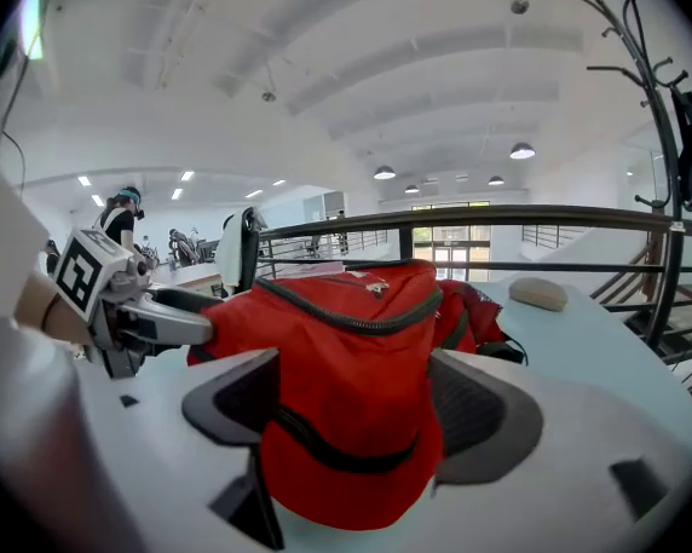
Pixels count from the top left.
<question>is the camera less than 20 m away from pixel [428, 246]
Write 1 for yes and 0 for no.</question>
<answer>1</answer>
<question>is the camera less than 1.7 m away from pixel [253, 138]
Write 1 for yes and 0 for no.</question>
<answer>0</answer>
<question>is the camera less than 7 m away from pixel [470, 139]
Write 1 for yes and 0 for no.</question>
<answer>1</answer>
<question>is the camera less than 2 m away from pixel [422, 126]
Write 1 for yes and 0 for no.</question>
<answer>0</answer>
